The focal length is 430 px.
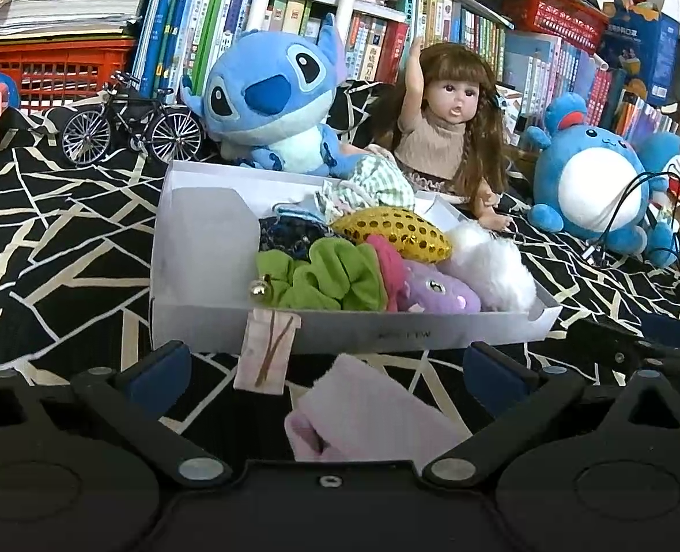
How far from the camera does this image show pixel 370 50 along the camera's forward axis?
55.3 centimetres

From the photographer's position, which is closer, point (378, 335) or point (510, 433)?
point (510, 433)

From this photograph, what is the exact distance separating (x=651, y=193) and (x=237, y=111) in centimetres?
71.3

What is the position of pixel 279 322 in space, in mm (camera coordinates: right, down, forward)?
(-30, 23, 214)

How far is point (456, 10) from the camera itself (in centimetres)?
58.3

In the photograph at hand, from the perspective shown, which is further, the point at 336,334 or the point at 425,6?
the point at 425,6

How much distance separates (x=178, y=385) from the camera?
0.397 feet

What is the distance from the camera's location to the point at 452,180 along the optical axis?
21.69 inches

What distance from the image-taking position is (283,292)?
0.248m

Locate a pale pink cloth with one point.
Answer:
(367, 414)

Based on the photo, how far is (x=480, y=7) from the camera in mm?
581

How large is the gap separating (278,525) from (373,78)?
617 millimetres

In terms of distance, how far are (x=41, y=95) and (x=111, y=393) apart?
486 millimetres

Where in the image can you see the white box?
[195, 247]

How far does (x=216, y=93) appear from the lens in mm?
400

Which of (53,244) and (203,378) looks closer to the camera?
(203,378)

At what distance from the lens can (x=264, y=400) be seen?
0.695ft

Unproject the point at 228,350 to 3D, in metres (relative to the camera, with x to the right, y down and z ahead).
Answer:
(-0.061, 0.042, 0.231)

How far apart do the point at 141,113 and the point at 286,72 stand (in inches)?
7.14
